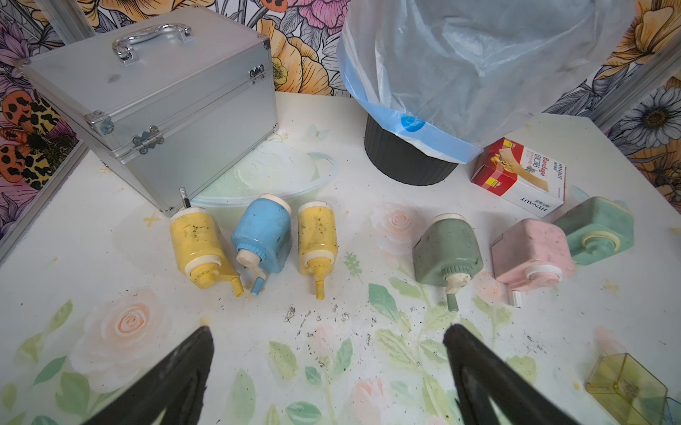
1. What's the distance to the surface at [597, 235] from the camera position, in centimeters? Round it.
33 centimeters from the camera.
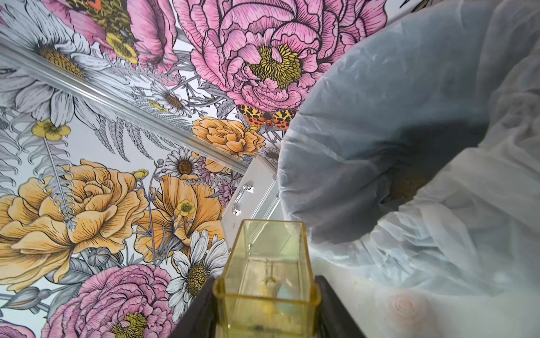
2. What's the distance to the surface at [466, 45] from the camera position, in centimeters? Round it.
17 centimeters from the camera.
